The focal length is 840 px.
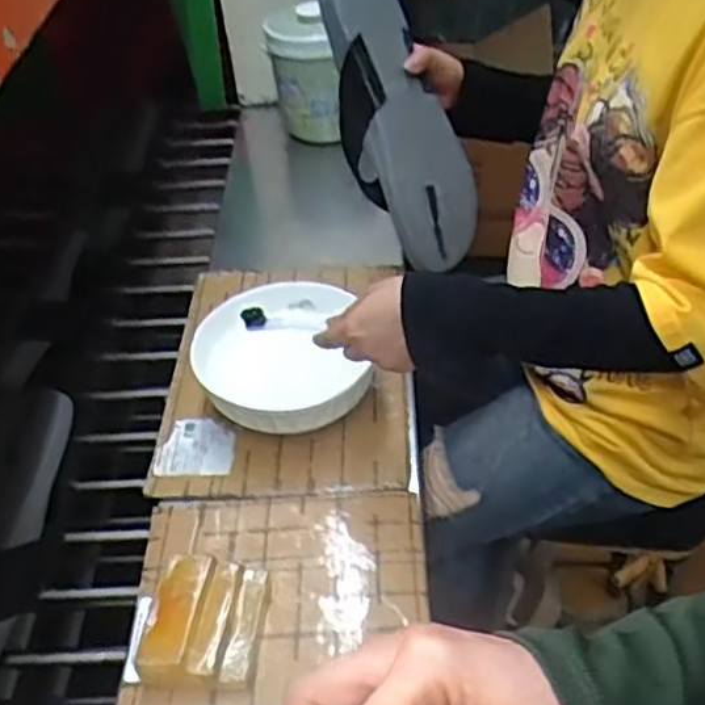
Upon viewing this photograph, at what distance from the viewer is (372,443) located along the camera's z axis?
794mm

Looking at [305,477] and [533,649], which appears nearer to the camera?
[533,649]

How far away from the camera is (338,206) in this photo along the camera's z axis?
4.105 ft

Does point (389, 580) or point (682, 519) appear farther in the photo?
point (682, 519)

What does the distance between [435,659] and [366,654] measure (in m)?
0.031

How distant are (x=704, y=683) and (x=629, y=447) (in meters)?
0.596

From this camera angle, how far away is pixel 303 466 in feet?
2.556

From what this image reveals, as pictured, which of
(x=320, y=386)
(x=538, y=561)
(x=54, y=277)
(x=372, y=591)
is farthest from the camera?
(x=538, y=561)

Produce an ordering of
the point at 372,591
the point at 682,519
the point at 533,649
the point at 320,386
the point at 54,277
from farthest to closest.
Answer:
the point at 54,277 > the point at 682,519 > the point at 320,386 > the point at 372,591 > the point at 533,649

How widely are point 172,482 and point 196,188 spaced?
2.135 feet

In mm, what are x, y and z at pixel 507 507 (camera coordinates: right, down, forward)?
(166, 166, 885)

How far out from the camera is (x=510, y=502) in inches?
34.78

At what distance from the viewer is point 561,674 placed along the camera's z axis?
264 millimetres

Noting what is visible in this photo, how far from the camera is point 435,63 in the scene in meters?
0.868

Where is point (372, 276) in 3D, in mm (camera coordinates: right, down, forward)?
(24, -89, 1010)

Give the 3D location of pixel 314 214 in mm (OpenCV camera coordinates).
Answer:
(-57, -208, 1302)

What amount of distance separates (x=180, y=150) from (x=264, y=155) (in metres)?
0.132

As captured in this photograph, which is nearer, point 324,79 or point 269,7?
point 324,79

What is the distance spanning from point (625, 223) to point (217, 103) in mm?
877

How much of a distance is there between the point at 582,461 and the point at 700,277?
0.297 metres

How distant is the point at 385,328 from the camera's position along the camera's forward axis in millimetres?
660

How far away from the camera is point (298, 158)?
1.316m

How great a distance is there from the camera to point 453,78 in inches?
36.29
